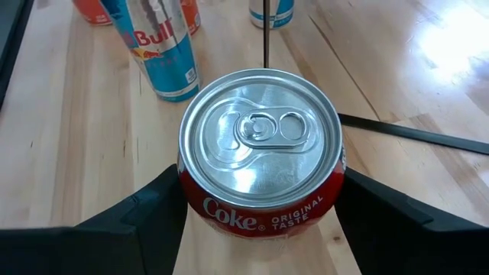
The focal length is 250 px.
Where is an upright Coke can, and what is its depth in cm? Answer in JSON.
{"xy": [260, 149], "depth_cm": 8.2}
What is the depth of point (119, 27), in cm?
17.8
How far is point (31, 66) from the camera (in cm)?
29.6
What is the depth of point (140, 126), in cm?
23.7
